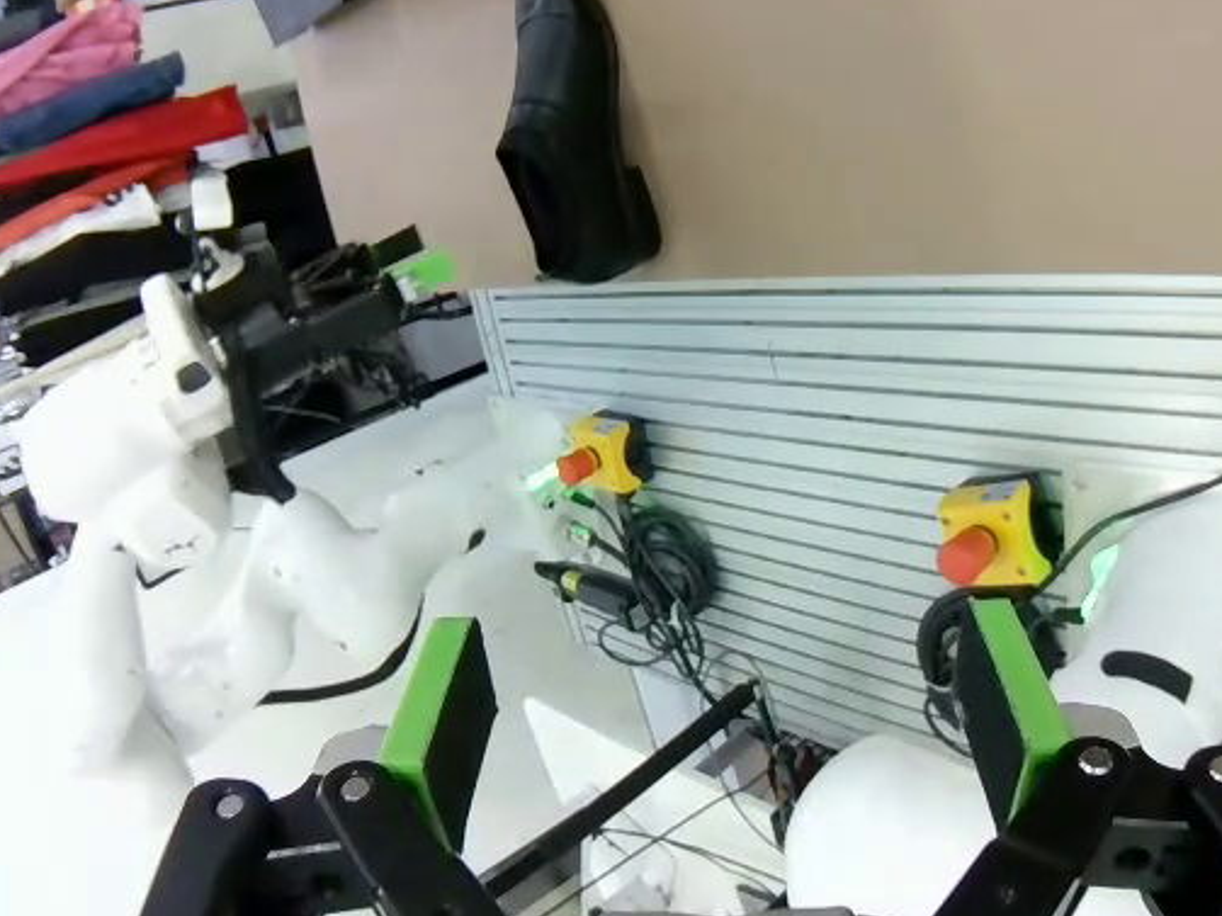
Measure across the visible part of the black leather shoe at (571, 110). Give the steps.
Real span ≈ 8.8 cm
Edge pixels: (506, 126), (617, 99)
Span in the image = sqrt((617 - 506)^2 + (126 - 99)^2) = 114 px
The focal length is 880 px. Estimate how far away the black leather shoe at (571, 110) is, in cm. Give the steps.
Distance from the camera = focal length * real span / span in the image = 880 * 8.8 / 114 = 67.9 cm
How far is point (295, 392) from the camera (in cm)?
340.6
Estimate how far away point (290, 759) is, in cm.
113.6
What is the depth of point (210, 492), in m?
0.56
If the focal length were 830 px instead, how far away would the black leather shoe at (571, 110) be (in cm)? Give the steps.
Distance from the camera = focal length * real span / span in the image = 830 * 8.8 / 114 = 64.1 cm
